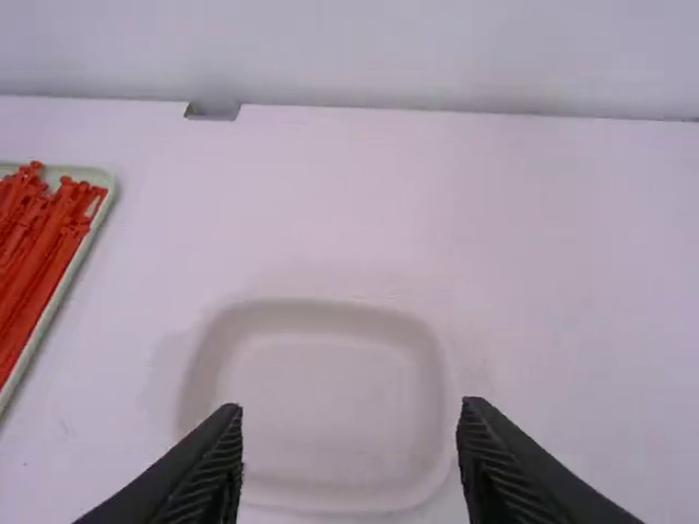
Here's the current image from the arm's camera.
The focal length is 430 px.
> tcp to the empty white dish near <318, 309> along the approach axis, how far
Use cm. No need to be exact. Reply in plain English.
Along where the gripper points, the separation between its tips and the empty white dish near <318, 309> is 22 centimetres.
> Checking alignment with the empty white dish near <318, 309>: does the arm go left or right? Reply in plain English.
Relative to my fingers, the empty white dish near <318, 309> is on my left.
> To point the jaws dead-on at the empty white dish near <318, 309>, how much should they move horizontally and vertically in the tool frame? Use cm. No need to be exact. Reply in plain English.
The alignment correction needed for the empty white dish near <318, 309> in gripper coordinates is 3 centimetres left and 11 centimetres down.
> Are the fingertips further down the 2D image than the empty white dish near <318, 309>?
Yes.
